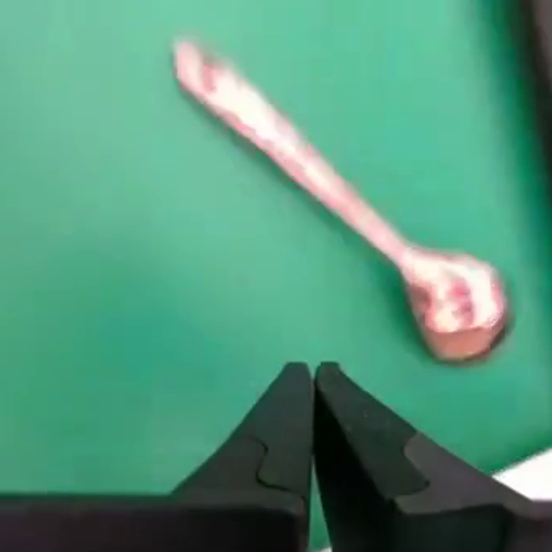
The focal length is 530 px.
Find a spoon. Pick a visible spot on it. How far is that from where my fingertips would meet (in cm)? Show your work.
Where the fingertips would meet: pixel (308, 384), depth ≈ 10.9 cm
Spoon: pixel (453, 284), depth ≈ 17.9 cm
Forward = object depth - fingertip depth = 17.9 - 10.9 = 7.0 cm
Right of the fingertips ≈ 5.6 cm
Down from the fingertips ≈ -2.2 cm
Straight-line distance = √(forward² + right² + down²) = √(7.0² + 5.6² + (-2.2)²) = 9.2 cm
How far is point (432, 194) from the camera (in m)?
0.18
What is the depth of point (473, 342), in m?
0.18
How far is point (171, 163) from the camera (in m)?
0.15
